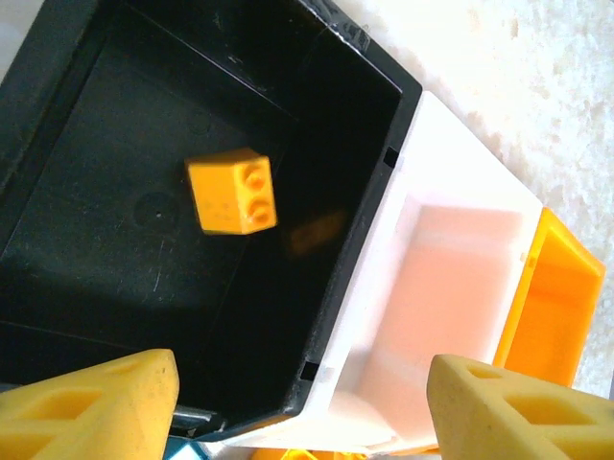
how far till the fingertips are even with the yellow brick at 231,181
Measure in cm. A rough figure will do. 8
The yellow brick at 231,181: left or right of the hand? left
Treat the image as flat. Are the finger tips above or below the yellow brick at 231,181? below
